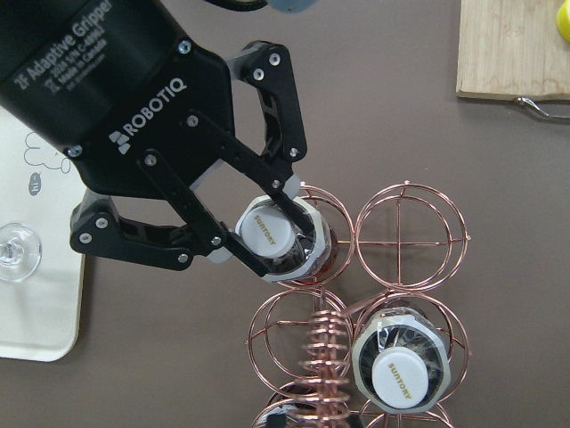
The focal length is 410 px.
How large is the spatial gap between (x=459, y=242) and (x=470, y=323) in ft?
0.28

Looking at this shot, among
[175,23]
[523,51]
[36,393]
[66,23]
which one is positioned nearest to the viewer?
[66,23]

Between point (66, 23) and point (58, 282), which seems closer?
point (66, 23)

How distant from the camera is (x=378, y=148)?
459 millimetres

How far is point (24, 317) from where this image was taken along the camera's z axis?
1.591 ft

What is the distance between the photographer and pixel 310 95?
1.553 feet

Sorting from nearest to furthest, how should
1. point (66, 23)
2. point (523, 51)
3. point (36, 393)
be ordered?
point (66, 23) → point (523, 51) → point (36, 393)

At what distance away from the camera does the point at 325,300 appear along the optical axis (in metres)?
0.43

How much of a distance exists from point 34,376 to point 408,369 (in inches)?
17.02

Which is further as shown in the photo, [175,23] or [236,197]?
[236,197]

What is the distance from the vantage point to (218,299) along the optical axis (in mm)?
462

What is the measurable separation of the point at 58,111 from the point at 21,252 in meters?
0.41

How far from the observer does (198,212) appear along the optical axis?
0.671 ft

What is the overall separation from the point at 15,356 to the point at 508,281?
0.55 meters

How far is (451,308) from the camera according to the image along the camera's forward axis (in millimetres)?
432

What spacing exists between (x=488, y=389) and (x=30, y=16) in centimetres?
47.3

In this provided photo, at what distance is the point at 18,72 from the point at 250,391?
389mm

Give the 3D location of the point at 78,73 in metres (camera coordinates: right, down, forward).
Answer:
(-0.078, -0.054, 0.156)

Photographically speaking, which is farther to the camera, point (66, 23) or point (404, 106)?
point (404, 106)

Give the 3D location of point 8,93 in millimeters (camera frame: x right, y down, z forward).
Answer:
(-103, -46, 153)

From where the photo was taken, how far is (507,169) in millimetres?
440

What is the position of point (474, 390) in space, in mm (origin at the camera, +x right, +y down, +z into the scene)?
(192, 178, 421)

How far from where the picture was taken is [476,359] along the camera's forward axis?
1.392 ft
